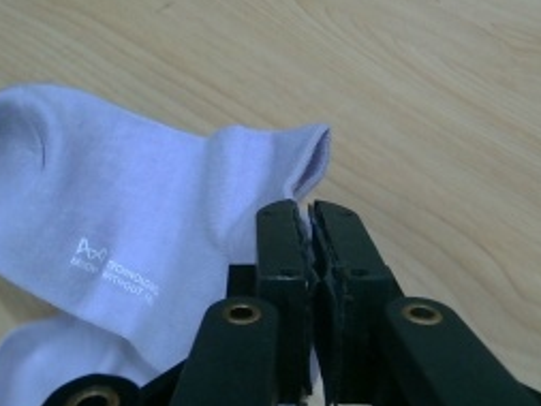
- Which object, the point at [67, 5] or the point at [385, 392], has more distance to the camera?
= point at [67, 5]
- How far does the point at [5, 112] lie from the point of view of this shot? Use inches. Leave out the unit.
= 6.5
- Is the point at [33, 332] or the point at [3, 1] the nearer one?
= point at [33, 332]
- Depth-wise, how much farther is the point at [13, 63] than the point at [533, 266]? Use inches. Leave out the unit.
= 4.0
